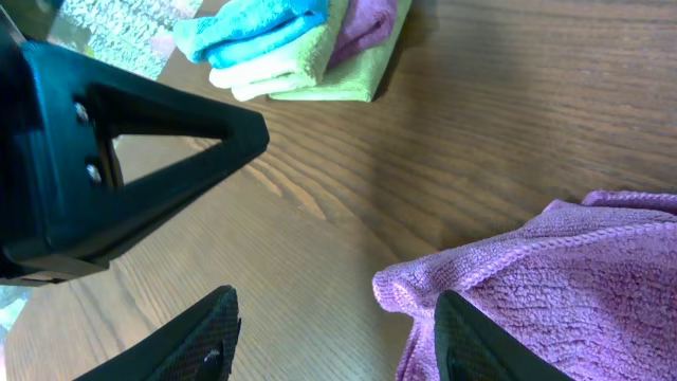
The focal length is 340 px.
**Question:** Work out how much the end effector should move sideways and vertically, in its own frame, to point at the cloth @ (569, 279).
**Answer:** right 102 millimeters and down 27 millimeters

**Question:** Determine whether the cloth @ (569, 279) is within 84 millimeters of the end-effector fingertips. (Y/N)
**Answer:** N

